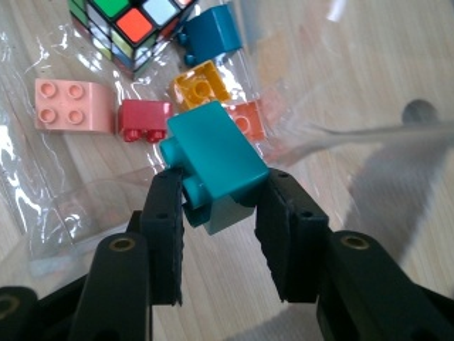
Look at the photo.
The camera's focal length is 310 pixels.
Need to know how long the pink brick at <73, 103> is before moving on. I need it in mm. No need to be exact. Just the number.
47
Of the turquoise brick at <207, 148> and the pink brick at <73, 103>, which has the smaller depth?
turquoise brick
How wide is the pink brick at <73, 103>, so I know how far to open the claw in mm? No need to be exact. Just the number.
30
